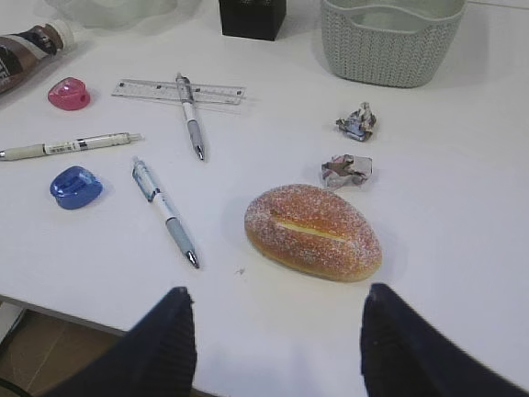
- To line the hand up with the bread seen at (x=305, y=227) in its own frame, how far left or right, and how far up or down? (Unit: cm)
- It's 2.7 centimeters to the right and 8.3 centimeters down in the gripper's frame.
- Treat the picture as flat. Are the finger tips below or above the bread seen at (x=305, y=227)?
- In the picture, the finger tips are below the bread seen at (x=305, y=227).
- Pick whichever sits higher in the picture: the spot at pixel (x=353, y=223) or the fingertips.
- In the picture, the spot at pixel (x=353, y=223) appears higher than the fingertips.
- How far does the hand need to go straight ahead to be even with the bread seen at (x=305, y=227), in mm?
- I'd say 200 millimeters.
